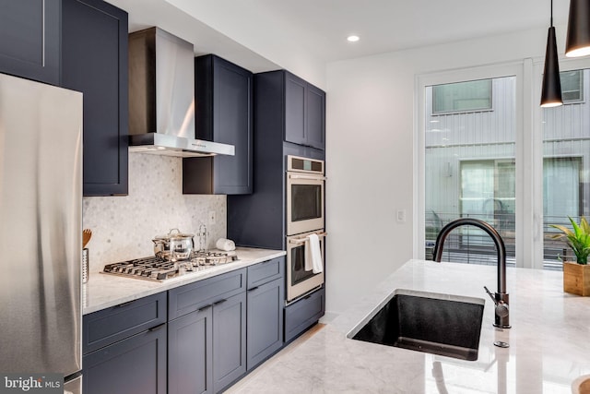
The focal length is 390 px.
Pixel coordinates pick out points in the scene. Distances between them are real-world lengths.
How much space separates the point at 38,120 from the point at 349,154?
3.02 metres

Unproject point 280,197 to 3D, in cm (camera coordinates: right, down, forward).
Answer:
(-12, 0, 325)

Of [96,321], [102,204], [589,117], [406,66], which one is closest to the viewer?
[96,321]

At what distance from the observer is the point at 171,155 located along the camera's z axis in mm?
2830

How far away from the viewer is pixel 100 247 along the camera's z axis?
237cm

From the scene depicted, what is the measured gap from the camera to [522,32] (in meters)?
3.28

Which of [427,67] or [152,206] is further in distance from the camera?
[427,67]

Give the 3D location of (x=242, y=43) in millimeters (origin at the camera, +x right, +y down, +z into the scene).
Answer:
(-360, -1057, 2672)

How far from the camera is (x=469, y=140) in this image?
3.54 metres

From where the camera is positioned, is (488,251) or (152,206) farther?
(488,251)

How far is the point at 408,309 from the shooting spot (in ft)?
5.48

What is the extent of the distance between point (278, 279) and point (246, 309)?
1.58ft

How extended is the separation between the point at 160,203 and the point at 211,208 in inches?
22.2

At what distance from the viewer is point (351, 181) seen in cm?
394

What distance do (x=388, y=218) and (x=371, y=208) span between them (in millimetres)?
195

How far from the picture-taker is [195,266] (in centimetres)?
241

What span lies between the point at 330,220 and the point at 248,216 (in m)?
1.02

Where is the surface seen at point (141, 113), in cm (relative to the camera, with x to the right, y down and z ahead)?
(-93, -51, 233)

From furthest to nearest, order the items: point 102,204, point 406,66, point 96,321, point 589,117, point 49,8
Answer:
point 406,66
point 589,117
point 102,204
point 96,321
point 49,8

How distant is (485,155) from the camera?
348 cm

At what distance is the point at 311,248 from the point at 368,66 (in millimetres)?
1895

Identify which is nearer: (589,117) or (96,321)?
(96,321)

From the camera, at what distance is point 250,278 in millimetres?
2777
